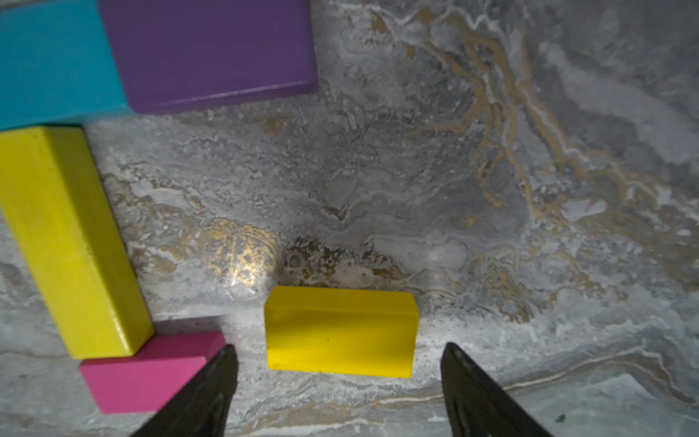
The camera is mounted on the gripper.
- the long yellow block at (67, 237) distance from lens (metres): 0.093
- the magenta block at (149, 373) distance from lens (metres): 0.109
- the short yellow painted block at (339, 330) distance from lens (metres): 0.101
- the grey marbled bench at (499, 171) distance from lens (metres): 0.099
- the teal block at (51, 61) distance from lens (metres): 0.077
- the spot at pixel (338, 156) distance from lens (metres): 0.098
